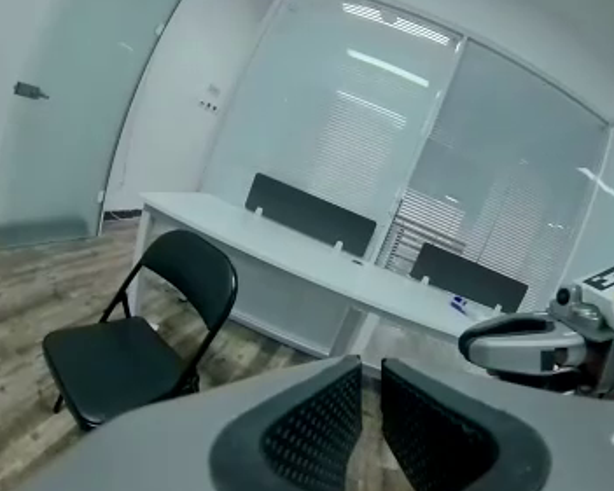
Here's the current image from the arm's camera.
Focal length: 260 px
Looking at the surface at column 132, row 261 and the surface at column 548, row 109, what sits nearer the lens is the surface at column 548, row 109.
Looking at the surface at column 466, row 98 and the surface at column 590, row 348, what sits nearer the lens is the surface at column 590, row 348.
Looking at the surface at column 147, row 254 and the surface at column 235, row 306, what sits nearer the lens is the surface at column 147, row 254.
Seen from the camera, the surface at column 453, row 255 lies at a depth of 1.42 m.
